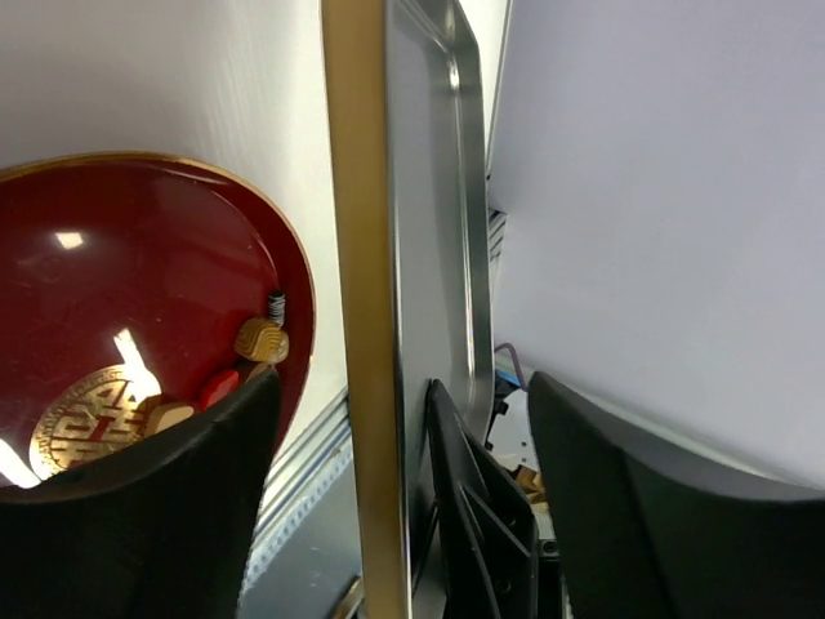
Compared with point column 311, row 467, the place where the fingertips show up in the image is higher.
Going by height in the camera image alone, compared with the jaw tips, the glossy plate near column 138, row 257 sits higher.
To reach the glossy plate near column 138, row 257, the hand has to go left.
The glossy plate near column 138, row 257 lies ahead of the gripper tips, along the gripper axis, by 0.104 meters.
